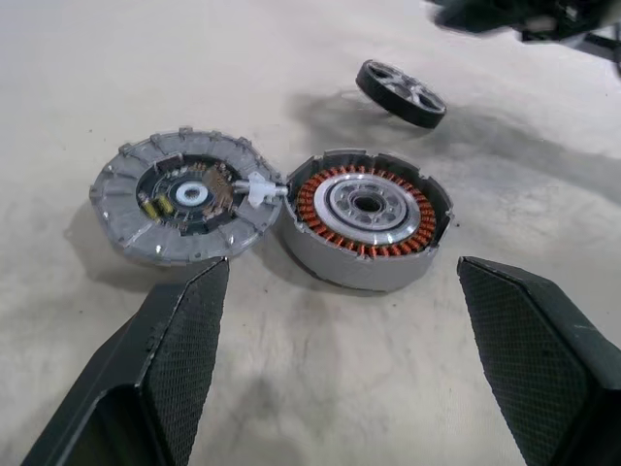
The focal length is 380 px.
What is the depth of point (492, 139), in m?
0.314
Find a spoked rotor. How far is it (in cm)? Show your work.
Location: (402, 91)
Edges: (359, 69), (440, 118)
Apparent span = sqrt((440 - 359)^2 + (118 - 69)^2) = 95 px
Physical span: about 7.4 cm
Depth = focal length * physical span / apparent span = 380 * 7.4 / 95 = 29.6 cm
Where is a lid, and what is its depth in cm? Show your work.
Location: (181, 197)
Edges: (96, 212), (279, 177)
Apparent span = sqrt((279 - 96)^2 + (212 - 177)^2) = 186 px
Physical span: about 8.5 cm
Depth = focal length * physical span / apparent span = 380 * 8.5 / 186 = 17.4 cm
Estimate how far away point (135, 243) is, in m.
0.158
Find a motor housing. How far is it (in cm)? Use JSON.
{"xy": [368, 215], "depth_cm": 19.7}
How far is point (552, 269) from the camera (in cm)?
21.6
